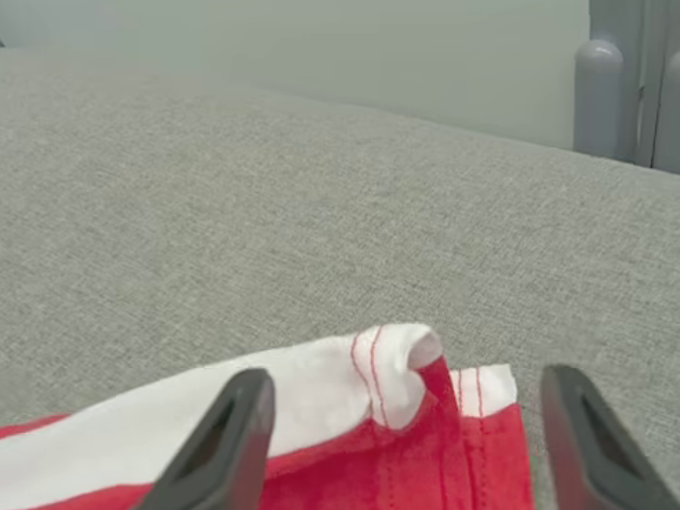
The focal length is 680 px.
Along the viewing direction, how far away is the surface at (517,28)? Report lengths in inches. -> Estimated at 23 in.
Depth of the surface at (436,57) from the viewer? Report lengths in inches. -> 26 in, roughly.
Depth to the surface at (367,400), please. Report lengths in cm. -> 15 cm, roughly.
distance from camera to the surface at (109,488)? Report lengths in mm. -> Looks like 166 mm.
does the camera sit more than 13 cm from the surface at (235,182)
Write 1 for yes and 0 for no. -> 1
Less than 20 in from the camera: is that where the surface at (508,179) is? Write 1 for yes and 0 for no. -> 1
